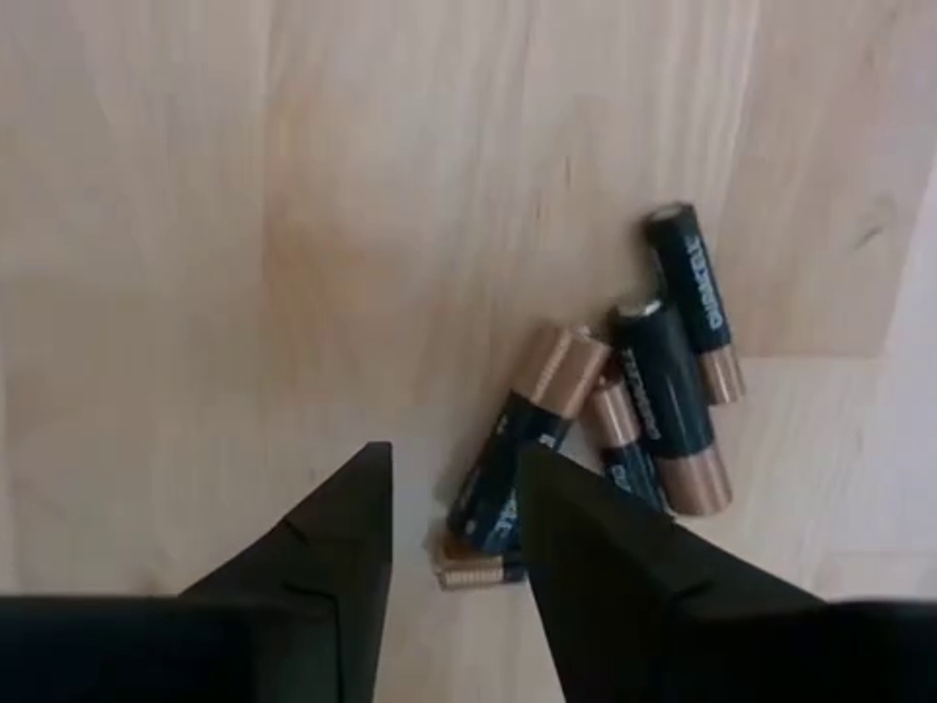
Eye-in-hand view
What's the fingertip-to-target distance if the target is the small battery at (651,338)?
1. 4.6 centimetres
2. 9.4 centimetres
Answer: 1
